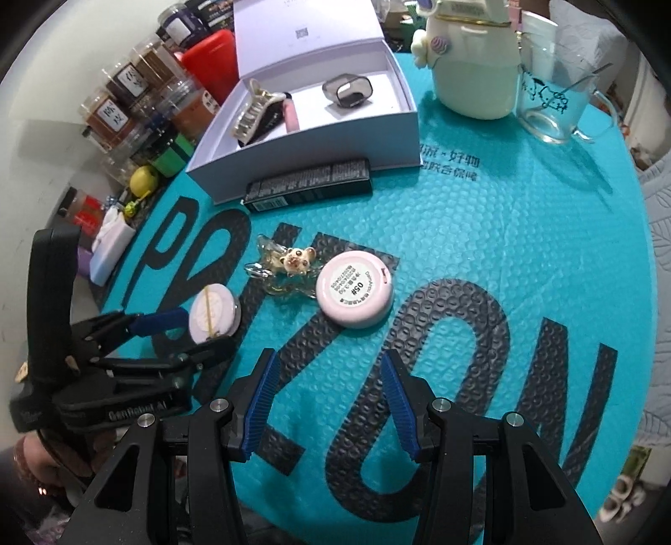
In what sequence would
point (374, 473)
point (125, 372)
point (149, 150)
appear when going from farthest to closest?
1. point (149, 150)
2. point (374, 473)
3. point (125, 372)

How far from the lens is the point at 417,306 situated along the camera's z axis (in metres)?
0.162

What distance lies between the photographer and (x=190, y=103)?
279mm

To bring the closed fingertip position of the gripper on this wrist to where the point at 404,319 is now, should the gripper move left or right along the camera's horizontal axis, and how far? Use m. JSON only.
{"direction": "right", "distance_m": 0.047}

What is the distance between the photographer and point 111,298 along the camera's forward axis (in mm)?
287

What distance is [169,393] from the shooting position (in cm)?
10.3

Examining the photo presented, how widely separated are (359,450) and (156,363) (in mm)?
133

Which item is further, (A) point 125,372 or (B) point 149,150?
(B) point 149,150

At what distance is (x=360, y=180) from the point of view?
191 mm

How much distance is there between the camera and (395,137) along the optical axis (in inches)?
6.87

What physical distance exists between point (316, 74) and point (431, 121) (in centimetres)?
20.0

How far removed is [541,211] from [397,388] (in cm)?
18.9

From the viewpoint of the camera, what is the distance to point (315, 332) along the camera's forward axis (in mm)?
177

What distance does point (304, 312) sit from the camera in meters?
0.185

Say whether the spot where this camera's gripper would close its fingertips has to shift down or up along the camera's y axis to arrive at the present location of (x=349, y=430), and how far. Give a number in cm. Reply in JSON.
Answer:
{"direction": "down", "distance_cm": 5.6}

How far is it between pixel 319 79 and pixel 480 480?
48.0 cm

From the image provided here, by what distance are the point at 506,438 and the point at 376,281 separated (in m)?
0.114

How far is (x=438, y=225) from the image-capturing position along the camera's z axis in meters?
0.176

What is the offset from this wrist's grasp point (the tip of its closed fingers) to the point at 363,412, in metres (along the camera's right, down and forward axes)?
(0.020, 0.044, 0.019)

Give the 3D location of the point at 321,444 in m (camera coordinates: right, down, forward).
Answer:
(-0.006, 0.104, 0.147)

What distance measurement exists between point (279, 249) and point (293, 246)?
0.032 m

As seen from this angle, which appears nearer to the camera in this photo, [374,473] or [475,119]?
[374,473]

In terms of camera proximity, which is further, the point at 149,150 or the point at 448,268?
the point at 149,150

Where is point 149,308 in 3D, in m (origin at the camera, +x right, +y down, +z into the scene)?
(-0.206, 0.026, 0.242)

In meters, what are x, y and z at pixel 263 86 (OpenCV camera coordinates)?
(-0.102, -0.308, 0.300)

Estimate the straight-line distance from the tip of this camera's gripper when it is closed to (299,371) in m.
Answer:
0.052

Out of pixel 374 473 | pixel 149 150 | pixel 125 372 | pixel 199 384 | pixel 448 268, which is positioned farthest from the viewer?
pixel 149 150
